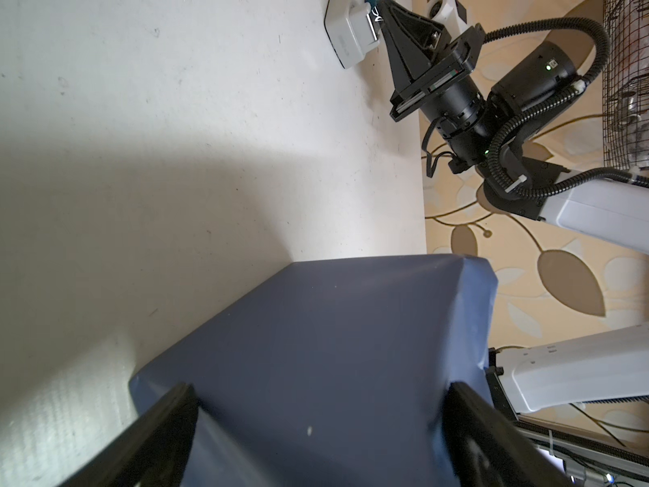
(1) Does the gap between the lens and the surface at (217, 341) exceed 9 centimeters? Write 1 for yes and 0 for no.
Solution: 1
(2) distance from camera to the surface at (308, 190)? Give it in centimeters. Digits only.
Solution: 24.2
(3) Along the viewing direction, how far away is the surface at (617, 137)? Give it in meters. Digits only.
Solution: 0.439
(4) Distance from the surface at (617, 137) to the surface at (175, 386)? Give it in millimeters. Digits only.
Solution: 660
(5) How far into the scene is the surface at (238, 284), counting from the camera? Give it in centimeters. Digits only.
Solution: 17.7
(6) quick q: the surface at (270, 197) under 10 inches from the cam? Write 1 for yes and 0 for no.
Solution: 1
